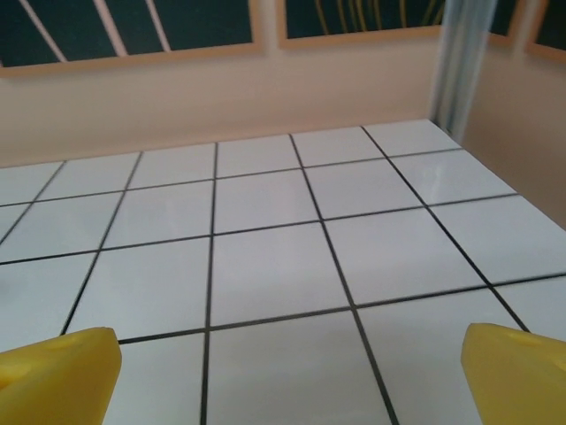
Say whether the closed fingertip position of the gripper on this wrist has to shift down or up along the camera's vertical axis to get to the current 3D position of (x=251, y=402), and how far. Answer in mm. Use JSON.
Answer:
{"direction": "down", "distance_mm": 69}

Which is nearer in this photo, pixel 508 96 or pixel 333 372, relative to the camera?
pixel 333 372

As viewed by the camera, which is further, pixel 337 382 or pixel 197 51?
pixel 197 51

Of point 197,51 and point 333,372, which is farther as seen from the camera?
point 197,51

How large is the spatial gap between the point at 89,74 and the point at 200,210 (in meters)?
0.254

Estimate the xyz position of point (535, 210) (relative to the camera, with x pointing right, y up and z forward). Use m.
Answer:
(0.227, 0.005, 0.311)

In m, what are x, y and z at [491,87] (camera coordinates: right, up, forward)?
(0.259, 0.160, 0.430)

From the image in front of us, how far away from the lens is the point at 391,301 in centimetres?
24.2

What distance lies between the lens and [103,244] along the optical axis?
312mm

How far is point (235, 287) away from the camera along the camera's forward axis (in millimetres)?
262

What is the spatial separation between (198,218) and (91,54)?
26.9 cm

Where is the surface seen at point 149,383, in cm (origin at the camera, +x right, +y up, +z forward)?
(-7.9, -9.9, 20.5)

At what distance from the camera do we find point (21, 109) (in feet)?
1.474

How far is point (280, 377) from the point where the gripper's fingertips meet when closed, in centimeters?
12.5

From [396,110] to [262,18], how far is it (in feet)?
0.745

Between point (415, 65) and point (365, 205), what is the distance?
0.271m

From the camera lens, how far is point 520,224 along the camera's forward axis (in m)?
0.297

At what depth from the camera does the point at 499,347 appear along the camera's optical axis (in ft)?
0.256

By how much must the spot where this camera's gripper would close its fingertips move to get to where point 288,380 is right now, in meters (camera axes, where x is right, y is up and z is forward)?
(0.001, -0.060, 0.108)

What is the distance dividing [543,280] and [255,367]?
8.32 inches

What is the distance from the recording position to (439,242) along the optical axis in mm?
286

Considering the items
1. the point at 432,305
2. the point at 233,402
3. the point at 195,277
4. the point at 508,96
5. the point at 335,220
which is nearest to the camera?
the point at 233,402

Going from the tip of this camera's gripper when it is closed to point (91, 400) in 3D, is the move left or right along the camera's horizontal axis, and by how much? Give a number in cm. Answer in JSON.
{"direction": "left", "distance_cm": 4.8}

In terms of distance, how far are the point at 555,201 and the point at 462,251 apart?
0.138 m

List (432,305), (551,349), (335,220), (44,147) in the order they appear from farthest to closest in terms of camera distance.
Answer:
(44,147) > (335,220) > (432,305) > (551,349)

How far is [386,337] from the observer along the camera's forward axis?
219 millimetres

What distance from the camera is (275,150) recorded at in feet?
1.444
